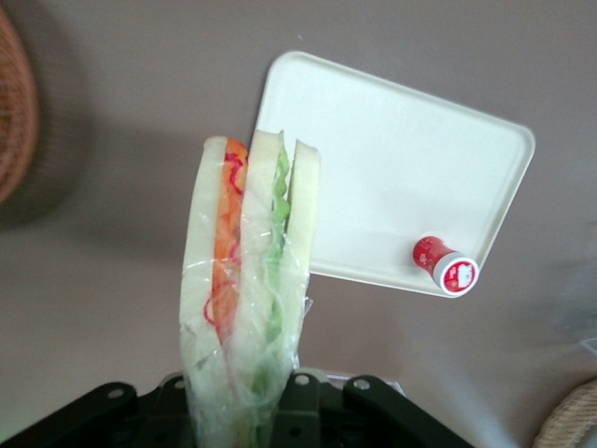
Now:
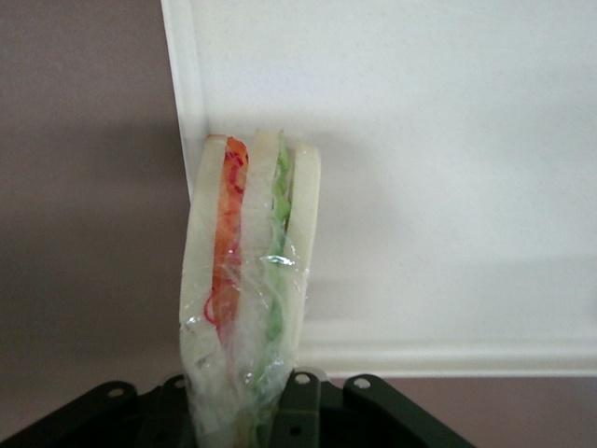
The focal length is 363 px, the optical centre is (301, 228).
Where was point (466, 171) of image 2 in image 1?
[359, 190]
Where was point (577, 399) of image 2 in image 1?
[381, 303]
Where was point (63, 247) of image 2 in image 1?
[169, 177]
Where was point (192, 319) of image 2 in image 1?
moved
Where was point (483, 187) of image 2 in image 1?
[363, 199]
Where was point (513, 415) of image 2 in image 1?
[354, 309]
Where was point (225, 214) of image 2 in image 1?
moved
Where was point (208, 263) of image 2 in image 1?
moved
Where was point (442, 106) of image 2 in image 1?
[355, 163]
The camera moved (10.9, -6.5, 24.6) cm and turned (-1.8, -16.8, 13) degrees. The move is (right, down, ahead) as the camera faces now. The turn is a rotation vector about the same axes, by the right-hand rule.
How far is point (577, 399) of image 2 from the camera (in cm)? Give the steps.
Match in image 1: (381, 303)
Lens distortion: small
Without the rotation = (381, 303) rotated by (1.8, 16.8, -13) degrees = (519, 265)
Disparity in y = 265 - 399 = -134 px
Pixels from centre = 265 - 228 = 37 px
Depth = (focal length × move down - pixels from centre × move ahead) / disparity = (363 × (-6.5) - 37 × 24.6) / (-134) = (-2359.5 - 910.2) / (-134) = -3269.7 / (-134) = 24.4 cm
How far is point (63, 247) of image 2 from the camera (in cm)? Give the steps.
Match in image 1: (169, 177)
Lens distortion: small
Without the rotation = (169, 177) rotated by (1.8, 16.8, -13) degrees = (271, 187)
Disparity in x = 271 - 63 = 208 px
Pixels from centre = 271 - 301 = -30 px
Depth = (focal length × move right - pixels from centre × move ahead) / disparity = (363 × 10.9 - (-30) × 24.6) / 208 = (3956.7 - (-738)) / 208 = 4694.7 / 208 = 22.6 cm
